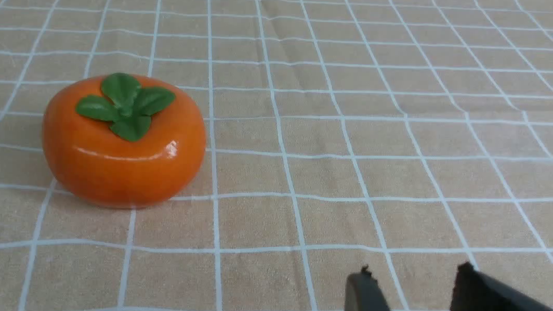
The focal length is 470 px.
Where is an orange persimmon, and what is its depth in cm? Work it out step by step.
Location: (124, 135)
Endpoints: (43, 143), (205, 137)
Apparent size = sqrt((205 - 43)^2 + (143 - 137)^2) = 162 px
True size: about 8.8 cm
Distance = focal length * true size / apparent size = 470 * 8.8 / 162 = 25.5 cm
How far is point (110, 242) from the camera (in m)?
0.263
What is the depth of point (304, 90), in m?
0.386
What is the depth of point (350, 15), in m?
0.479
